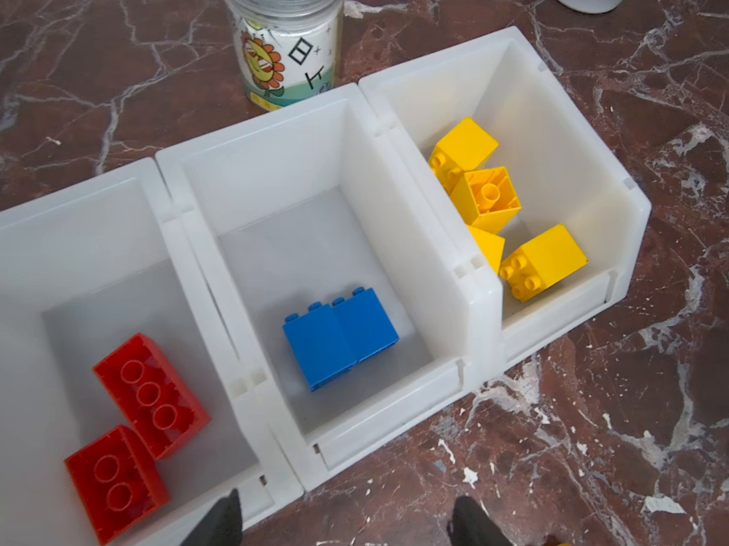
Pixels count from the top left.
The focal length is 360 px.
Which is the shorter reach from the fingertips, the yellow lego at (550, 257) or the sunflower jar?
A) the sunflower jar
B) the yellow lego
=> B) the yellow lego
